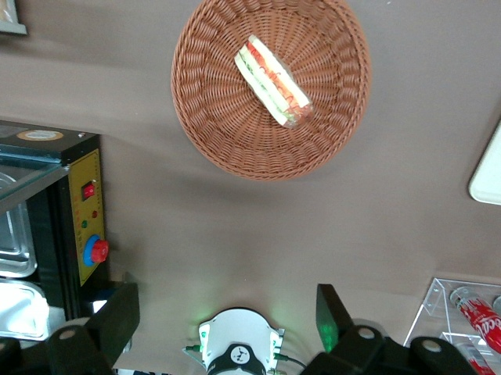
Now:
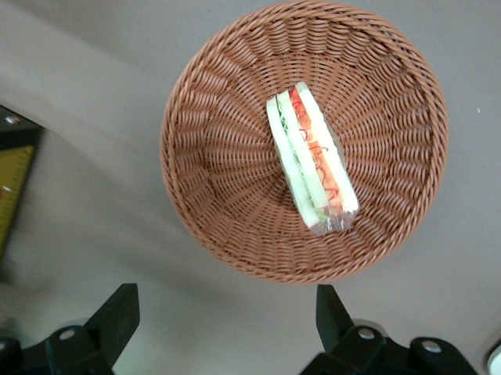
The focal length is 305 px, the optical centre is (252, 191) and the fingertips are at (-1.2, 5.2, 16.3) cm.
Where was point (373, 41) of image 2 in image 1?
out of view
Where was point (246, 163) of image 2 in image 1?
[237, 106]
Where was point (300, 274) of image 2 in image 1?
[300, 167]
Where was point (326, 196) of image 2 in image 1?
[287, 102]
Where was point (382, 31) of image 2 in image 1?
out of view
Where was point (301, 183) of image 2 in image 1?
[270, 101]
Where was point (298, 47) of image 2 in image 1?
[241, 11]
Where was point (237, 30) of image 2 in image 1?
[196, 18]
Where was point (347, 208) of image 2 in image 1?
[302, 105]
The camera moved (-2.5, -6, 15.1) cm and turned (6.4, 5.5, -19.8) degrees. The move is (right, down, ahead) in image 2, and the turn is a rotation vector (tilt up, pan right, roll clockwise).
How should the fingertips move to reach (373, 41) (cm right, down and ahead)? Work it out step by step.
Match in image 1: out of view, so can't triangulate
Depth ≈ 28.3 cm
Right of the camera ≈ 11.3 cm
Down from the camera ≈ -14.2 cm
From the fingertips = (right, down, depth) − fingertips = (11.3, -14.2, 28.3) − (-1.2, 5.2, 16.3) = (12.5, -19.4, 12.0) cm
Between the fingers? no
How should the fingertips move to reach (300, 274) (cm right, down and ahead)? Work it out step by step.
Match in image 1: (300, 167)
Lens distortion: small
With the camera's turn undone = (300, 167) rotated by (-6.4, -5.5, 19.8) degrees = (270, 213)
Shift in y = 213 − 274 = -61 px
Pixels from centre = 213 − 191 = 22 px
Depth = (focal length × move down − pixels from centre × move ahead) ÷ shift = (305 × (-6) − 22 × 15.1) ÷ (-61) = (-1830 − 332.2) ÷ (-61) = -2162.2 ÷ (-61) = 35.4 cm
Right of the camera = (x − centre x) × depth ÷ focal length = (300 − 252) × 35.4 ÷ 305 = 5.6 cm
Down from the camera = (y − centre y) × depth ÷ focal length = (274 − 191) × 35.4 ÷ 305 = 9.6 cm
From the fingertips = (right, down, depth) − fingertips = (5.6, 9.6, 35.4) − (-1.2, 5.2, 16.3) = (6.8, 4.4, 19.1) cm
Between the fingers? no
